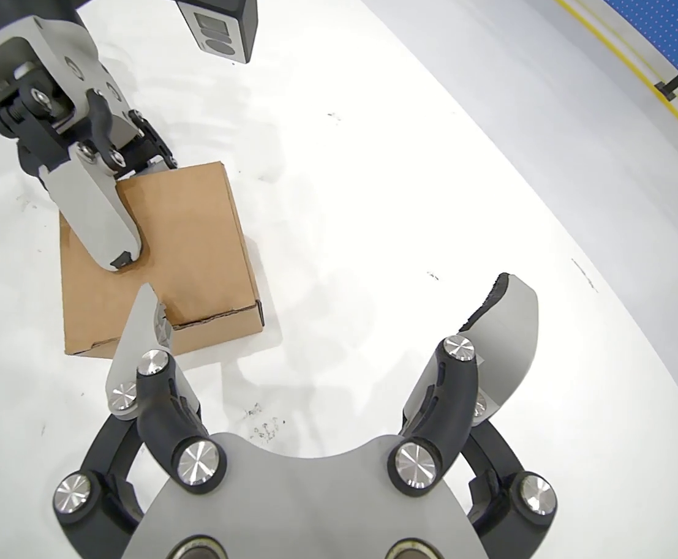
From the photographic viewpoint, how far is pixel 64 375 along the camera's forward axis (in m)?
0.174

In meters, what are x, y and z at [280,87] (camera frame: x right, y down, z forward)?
(-0.061, -0.189, 0.275)

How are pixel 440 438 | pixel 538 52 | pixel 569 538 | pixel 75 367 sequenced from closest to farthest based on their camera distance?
pixel 440 438 → pixel 75 367 → pixel 569 538 → pixel 538 52

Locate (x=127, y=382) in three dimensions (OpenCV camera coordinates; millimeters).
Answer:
(-60, 29, 80)

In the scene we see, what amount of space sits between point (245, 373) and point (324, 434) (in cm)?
6.5

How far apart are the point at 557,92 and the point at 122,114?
2.028 m

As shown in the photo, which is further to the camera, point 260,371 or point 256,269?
point 256,269

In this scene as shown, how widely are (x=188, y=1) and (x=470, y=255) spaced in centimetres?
25.0

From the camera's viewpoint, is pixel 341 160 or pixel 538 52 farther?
pixel 538 52

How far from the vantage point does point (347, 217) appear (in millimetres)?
245

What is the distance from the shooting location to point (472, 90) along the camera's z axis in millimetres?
1362

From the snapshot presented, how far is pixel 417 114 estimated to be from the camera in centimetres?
29.5

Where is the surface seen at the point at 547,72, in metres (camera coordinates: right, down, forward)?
(1.122, -1.112, 1.521)

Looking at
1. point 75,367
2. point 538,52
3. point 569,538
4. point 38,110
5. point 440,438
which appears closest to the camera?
point 440,438

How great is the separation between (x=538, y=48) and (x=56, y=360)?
2.349m

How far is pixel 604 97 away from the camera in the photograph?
1.550 meters

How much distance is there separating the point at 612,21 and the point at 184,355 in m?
2.998

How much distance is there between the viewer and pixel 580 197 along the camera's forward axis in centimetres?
127.7

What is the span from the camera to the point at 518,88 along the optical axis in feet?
4.689

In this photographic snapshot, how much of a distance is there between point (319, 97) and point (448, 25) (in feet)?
5.919

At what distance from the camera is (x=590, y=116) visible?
1469 mm

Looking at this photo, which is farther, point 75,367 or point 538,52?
point 538,52

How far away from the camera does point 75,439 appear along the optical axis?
166 millimetres
